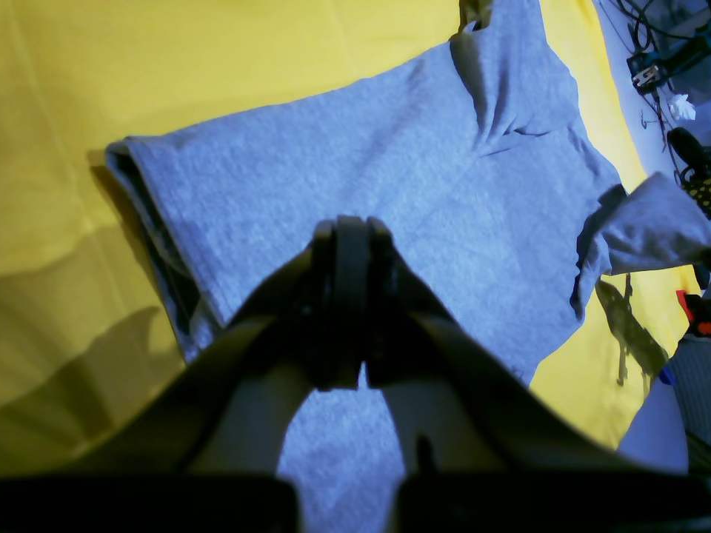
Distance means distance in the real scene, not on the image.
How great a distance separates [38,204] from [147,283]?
5.8 cm

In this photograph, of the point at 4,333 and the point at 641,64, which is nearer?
the point at 4,333

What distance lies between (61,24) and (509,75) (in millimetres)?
396

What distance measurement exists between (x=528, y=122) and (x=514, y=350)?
0.904 ft

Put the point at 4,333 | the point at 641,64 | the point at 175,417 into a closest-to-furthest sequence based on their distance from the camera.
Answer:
1. the point at 175,417
2. the point at 4,333
3. the point at 641,64

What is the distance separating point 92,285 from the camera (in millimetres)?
183

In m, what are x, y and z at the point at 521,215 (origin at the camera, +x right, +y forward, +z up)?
(0.180, 0.442, 0.056)

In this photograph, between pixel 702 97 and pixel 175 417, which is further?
pixel 702 97

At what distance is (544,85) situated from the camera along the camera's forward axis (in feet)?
1.707

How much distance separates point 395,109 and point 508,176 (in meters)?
0.187

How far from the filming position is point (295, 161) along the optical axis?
0.225 m

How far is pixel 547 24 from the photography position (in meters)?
0.706

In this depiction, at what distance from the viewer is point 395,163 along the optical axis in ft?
0.963

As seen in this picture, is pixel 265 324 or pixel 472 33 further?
pixel 472 33

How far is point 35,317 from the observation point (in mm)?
169

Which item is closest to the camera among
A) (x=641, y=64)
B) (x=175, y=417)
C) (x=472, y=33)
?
(x=175, y=417)

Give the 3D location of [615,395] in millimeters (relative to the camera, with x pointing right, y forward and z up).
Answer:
(331, 519, -166)

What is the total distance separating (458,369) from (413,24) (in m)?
0.399

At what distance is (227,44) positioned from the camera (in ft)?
0.819

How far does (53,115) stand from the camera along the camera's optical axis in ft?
0.618

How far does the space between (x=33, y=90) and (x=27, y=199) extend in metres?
0.054

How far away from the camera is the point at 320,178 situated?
0.238m

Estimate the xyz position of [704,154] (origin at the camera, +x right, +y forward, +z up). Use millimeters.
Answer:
(984, 1154, 316)
